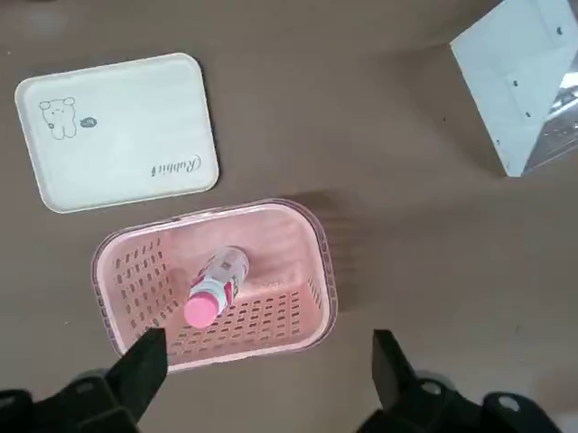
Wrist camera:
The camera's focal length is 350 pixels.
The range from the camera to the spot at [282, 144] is 57.8cm.
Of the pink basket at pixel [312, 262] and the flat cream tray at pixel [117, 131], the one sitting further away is the flat cream tray.
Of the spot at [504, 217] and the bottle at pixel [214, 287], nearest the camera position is the bottle at pixel [214, 287].
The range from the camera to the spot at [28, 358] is 64.3cm.
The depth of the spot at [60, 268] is 61.6cm.
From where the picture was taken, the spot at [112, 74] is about 55.9cm away.
